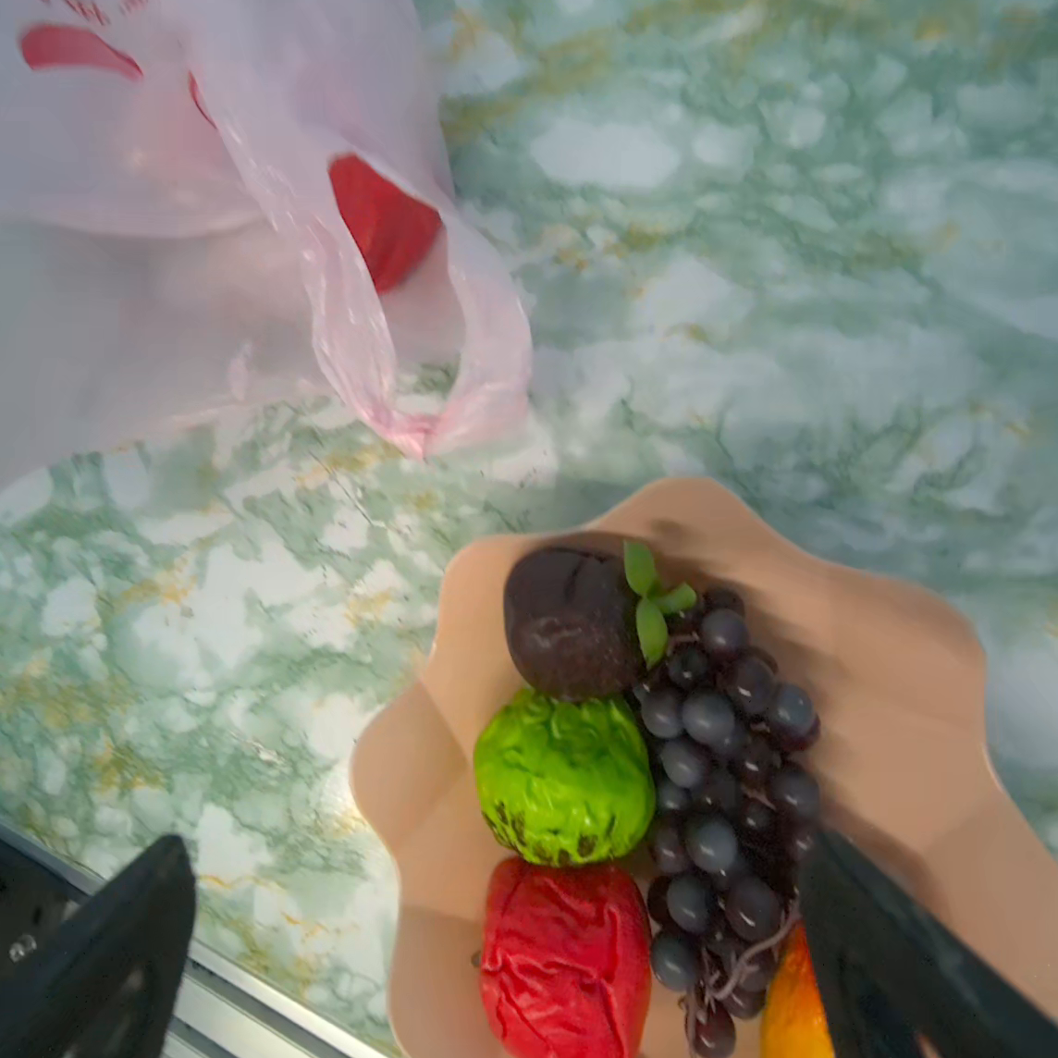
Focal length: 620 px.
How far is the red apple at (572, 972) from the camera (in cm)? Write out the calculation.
Physical span ≈ 5.9 cm
Opposite edges: (480, 965), (650, 979)
Span in pixels = sqrt((650 - 480)^2 + (979 - 965)^2) = 171 px
Depth = focal length * physical span / span in pixels = 620 * 5.9 / 171 = 21.4 cm
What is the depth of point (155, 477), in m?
0.409
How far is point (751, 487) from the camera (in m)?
0.295
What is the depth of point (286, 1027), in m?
0.327
